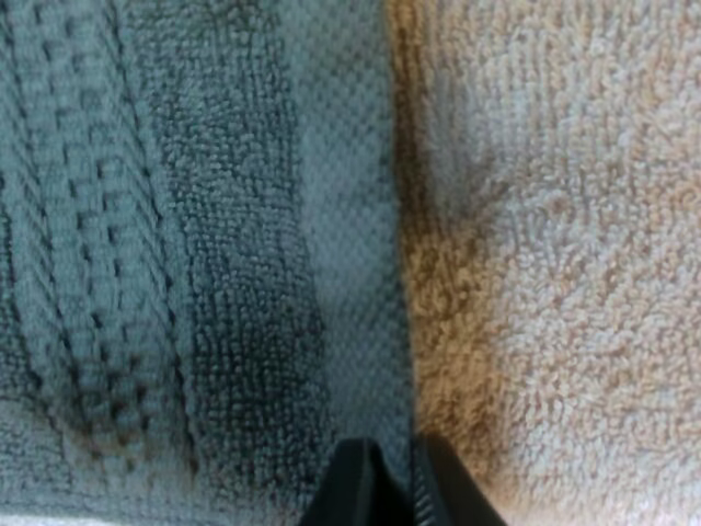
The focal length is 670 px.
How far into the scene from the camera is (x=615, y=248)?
0.115 meters

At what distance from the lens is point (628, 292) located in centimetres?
11.7

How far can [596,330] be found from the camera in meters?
0.120

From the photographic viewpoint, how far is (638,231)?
0.373 feet

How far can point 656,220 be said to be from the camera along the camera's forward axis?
11.3 cm

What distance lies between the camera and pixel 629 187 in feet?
0.366
